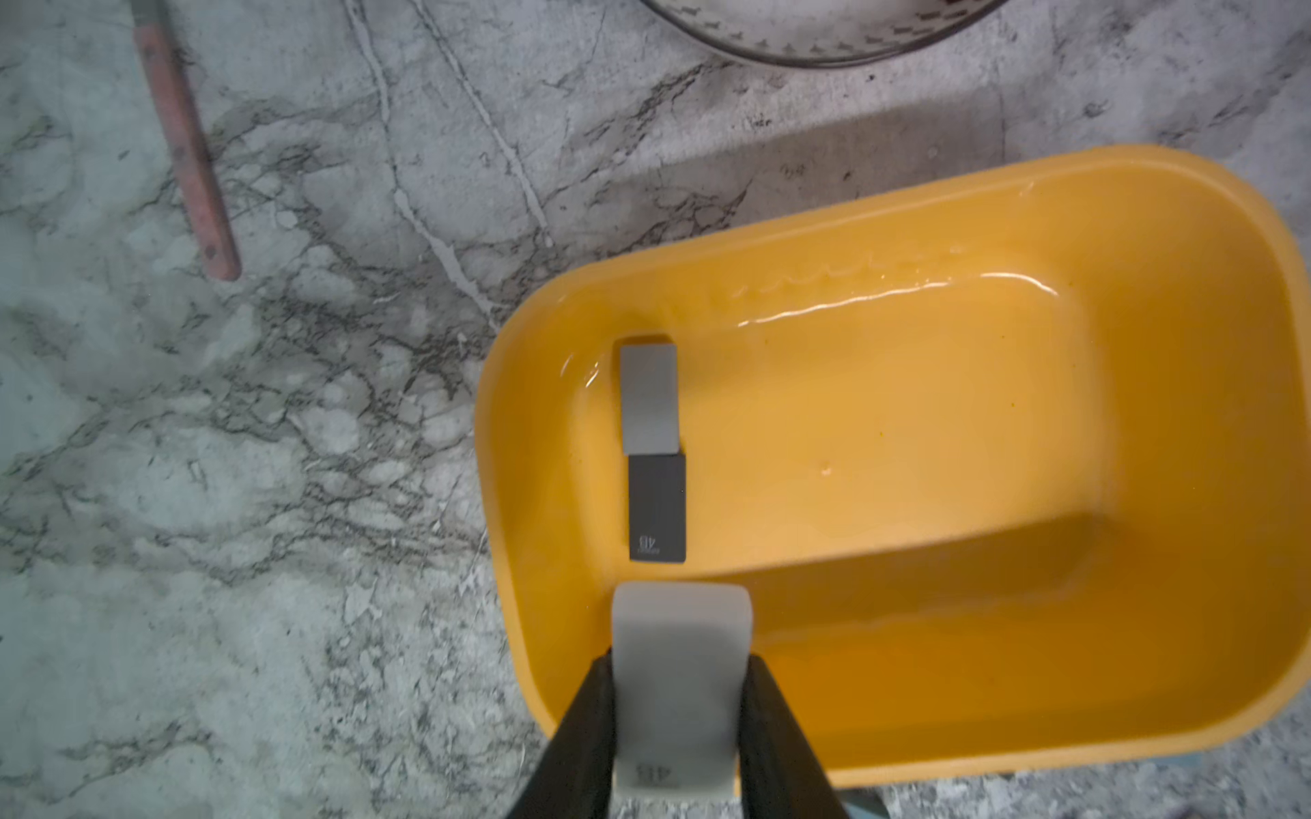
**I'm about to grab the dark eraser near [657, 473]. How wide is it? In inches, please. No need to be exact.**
about 1 in

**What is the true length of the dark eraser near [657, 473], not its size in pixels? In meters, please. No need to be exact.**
about 0.04 m

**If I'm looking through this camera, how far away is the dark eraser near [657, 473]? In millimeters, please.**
about 195 mm

